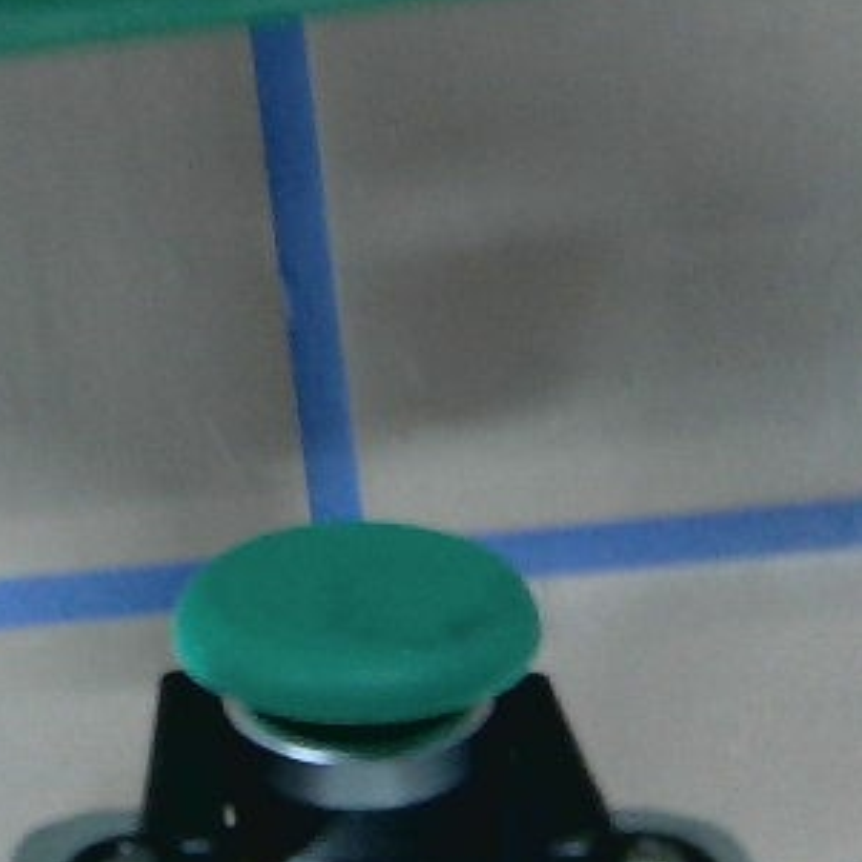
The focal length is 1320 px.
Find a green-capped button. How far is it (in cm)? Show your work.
Position in the image: (330, 620)
Endpoints: (176, 622), (536, 622)
Size in pixels = 536 − 176 = 360 px
Actual size ≈ 4.3 cm
Depth = focal length × actual size / size in pixels = 1320 × 4.3 / 360 = 15.8 cm
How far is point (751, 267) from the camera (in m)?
0.24
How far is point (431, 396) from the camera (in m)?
0.25
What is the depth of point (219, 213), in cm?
24.5
